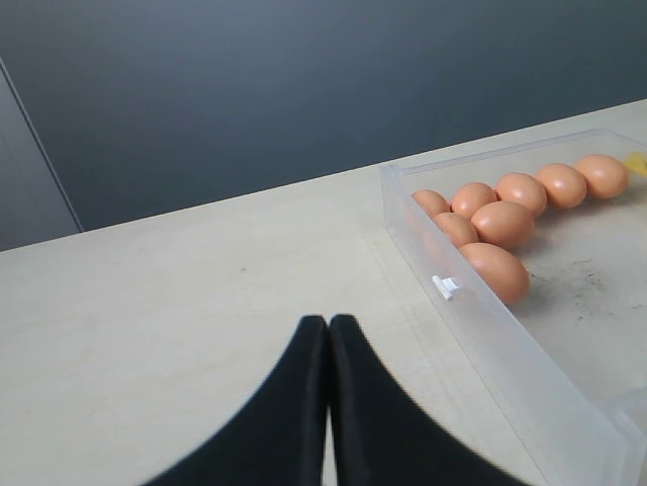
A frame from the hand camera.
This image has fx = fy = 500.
Of the two, the box wall located at x=504, y=344 and the surface at x=20, y=351, the farther is the surface at x=20, y=351.
Of the two, the surface at x=293, y=66 and the surface at x=139, y=327, the one nearest the camera is the surface at x=139, y=327.
When the surface at x=27, y=427 and the surface at x=80, y=191 are compared by distance to the camera, the closer is the surface at x=27, y=427.
From where the picture was taken, the surface at x=104, y=346 is about 16.6 inches away.
The distance from the camera to the surface at x=569, y=329 is 13.8 inches.
The actual distance between the surface at x=20, y=351 and the surface at x=569, y=329 is close to 17.4 inches.
